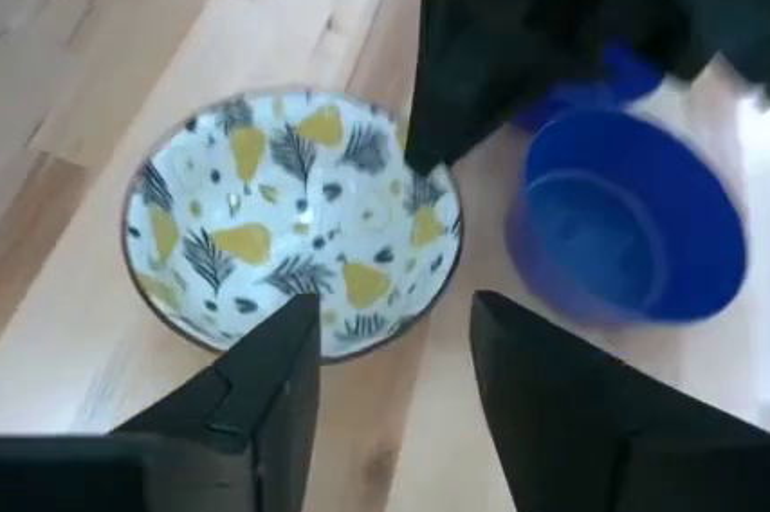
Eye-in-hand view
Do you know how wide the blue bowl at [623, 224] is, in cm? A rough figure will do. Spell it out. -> twelve centimetres
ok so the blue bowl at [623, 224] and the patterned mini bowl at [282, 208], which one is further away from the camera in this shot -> the blue bowl
